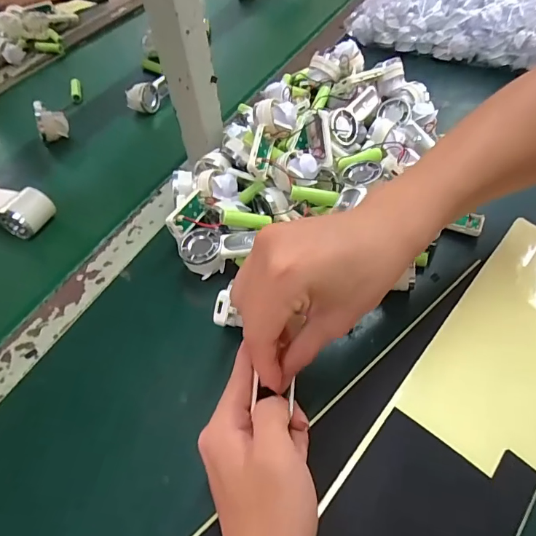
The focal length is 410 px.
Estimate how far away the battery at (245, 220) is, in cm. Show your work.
Edges: (219, 217), (272, 221)
Physical size: about 5.0 cm
Apparent size = sqrt((272 - 219)^2 + (221 - 217)^2) = 53 px
Depth = focal length * physical size / apparent size = 410 * 5.0 / 53 = 38.7 cm
